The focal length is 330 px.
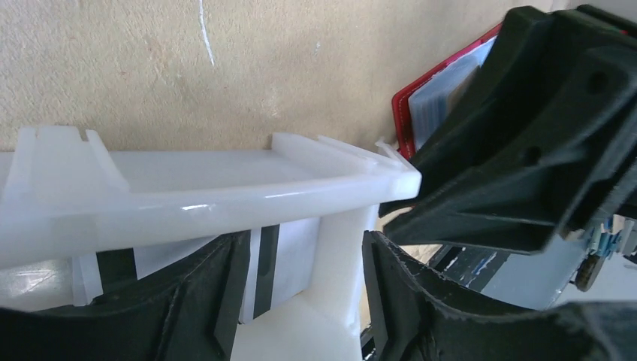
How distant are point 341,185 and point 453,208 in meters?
0.080

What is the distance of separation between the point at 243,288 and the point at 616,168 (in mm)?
167

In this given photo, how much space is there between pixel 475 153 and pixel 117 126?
0.173 m

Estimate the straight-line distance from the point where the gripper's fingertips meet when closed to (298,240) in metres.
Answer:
0.029

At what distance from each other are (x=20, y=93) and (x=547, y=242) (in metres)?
0.228

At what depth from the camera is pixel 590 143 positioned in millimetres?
127

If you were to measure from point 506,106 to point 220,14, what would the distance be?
0.142 meters

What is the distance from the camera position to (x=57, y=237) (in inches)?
2.52

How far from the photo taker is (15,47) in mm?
102

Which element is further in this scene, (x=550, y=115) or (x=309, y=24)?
(x=309, y=24)

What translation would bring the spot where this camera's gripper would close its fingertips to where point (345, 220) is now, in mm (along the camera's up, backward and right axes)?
(4, -24, 19)

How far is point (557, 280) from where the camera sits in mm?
730

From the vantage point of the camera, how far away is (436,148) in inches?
6.81

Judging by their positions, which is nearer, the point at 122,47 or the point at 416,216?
the point at 122,47

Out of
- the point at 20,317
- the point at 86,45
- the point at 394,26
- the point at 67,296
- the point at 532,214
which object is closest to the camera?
the point at 20,317

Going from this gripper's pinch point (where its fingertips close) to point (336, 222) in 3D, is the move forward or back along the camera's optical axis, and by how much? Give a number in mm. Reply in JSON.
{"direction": "forward", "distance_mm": 28}

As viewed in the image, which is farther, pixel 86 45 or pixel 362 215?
pixel 362 215

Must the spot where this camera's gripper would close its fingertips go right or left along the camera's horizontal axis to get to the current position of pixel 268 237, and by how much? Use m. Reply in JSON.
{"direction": "left", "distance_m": 0.019}

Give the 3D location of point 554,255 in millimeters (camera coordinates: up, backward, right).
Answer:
(-144, -629, 455)

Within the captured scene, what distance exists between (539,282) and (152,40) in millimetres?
747

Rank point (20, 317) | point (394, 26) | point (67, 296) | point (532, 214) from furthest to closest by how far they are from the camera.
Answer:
1. point (394, 26)
2. point (532, 214)
3. point (67, 296)
4. point (20, 317)

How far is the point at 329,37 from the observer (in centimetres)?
17.1

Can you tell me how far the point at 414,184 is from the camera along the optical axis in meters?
0.125

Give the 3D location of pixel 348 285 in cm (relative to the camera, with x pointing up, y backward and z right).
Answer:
(-5.8, -18.1, 1.5)

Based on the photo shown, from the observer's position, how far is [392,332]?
0.093m

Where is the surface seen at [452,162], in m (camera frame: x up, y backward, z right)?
(0.011, -0.180, 0.072)

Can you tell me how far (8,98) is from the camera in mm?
105
